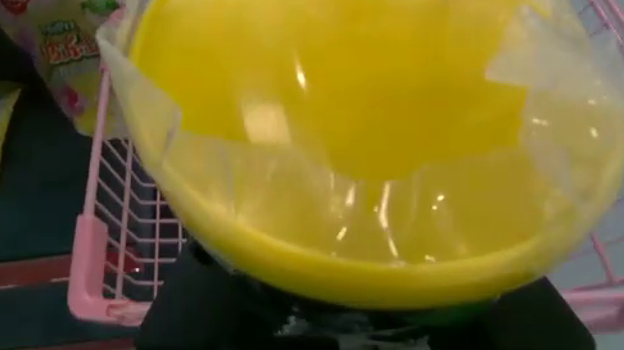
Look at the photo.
how far away is the surface at <95, 292> from the camera in this shot
Give it in cm.
30.3 centimeters

What is the depth value of the surface at <46, 127>? Give it in cm.
60.9 centimeters

The surface at <4, 5> — depth? Give it in cm.
48.1 centimeters

